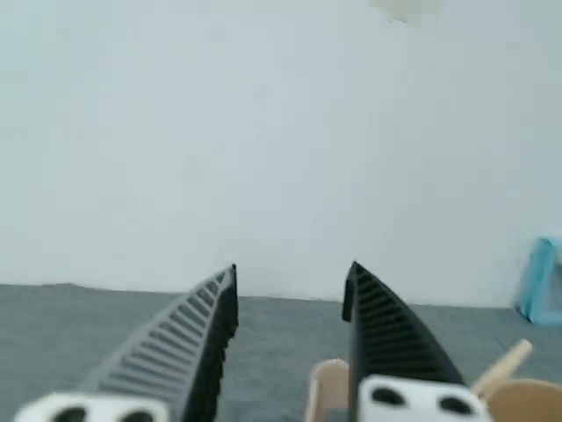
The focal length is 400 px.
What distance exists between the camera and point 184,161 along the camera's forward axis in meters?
0.465

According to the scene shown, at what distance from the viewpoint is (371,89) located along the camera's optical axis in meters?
0.443

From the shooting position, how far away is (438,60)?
1.429 feet

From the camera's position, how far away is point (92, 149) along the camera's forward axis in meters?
0.454

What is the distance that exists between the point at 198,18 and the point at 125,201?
8.80 inches

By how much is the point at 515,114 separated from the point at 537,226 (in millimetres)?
162

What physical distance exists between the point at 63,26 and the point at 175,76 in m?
0.116

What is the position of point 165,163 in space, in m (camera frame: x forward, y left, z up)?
(0.465, 0.124, 0.051)

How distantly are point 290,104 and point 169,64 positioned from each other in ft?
0.442

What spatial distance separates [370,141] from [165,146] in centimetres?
23.6

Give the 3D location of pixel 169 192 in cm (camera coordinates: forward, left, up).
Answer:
(47.9, 12.3, 1.7)

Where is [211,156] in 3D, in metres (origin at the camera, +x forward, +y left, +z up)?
(0.464, 0.071, 0.058)

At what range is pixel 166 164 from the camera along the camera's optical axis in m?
0.466

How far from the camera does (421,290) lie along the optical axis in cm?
56.2

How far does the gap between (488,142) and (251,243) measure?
1.022 feet

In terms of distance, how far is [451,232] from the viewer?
1.719 ft

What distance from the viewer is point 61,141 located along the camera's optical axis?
448 millimetres

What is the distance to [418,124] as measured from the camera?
46.2cm
